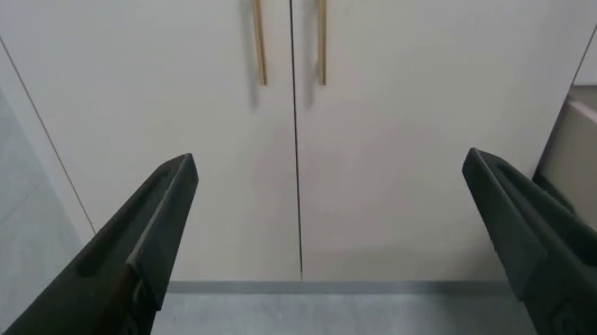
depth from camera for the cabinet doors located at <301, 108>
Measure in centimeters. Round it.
It's about 53 centimeters away.

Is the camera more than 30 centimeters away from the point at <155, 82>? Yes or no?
yes

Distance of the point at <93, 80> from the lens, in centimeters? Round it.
Depth: 51 centimeters.

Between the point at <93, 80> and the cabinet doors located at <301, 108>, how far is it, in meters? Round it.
I'd say 0.29 meters.

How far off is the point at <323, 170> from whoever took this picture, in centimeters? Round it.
59 centimeters from the camera.

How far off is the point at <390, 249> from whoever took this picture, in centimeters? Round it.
Approximately 68 centimeters.

